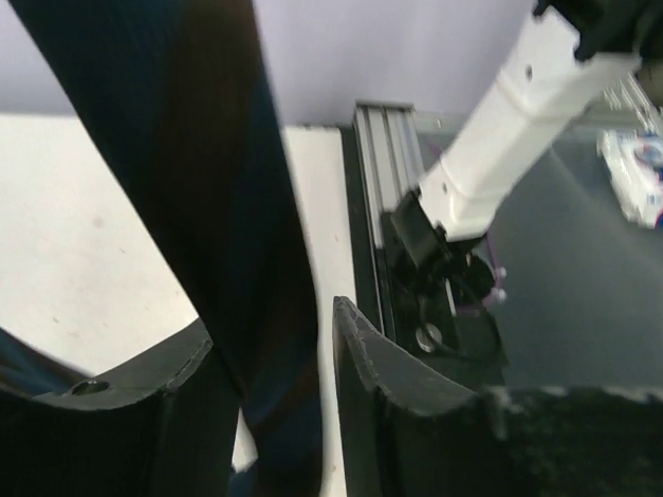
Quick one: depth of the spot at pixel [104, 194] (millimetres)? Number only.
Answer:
573
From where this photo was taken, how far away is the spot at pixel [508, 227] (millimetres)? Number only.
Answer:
649
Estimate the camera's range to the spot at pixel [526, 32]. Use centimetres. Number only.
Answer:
32.4
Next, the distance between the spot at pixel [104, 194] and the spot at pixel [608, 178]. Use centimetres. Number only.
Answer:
74.2
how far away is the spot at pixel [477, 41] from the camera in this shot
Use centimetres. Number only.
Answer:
64.9
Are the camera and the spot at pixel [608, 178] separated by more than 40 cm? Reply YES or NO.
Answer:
YES
